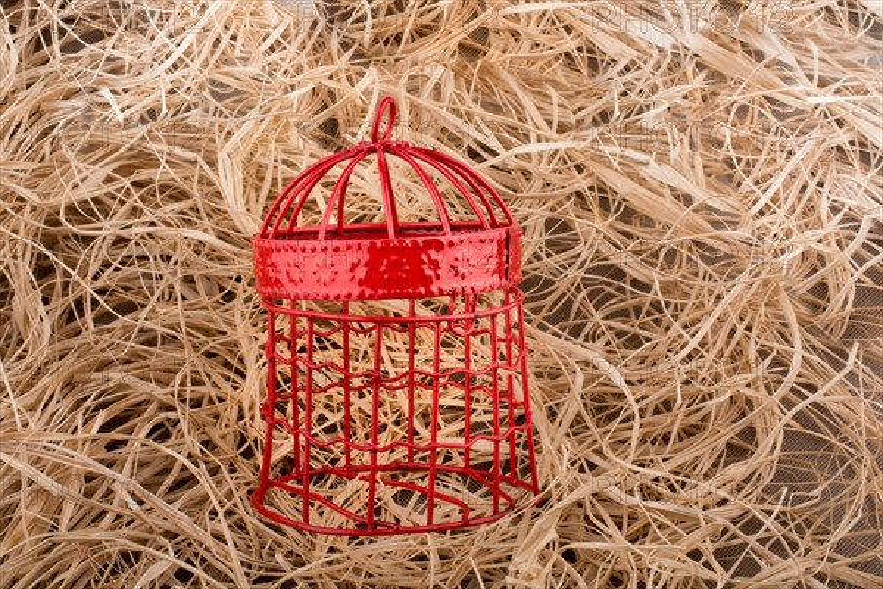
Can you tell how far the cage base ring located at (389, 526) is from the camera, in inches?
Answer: Estimated at 21.3 inches.
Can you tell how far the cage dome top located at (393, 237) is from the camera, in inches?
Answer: Estimated at 19.7 inches.
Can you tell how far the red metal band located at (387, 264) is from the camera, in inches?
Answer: Estimated at 19.7 inches.
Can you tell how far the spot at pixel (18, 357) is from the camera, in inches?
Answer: Estimated at 24.4 inches.
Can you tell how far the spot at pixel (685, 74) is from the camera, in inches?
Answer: Estimated at 25.3 inches.
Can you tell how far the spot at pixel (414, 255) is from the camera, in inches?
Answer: Estimated at 19.7 inches.
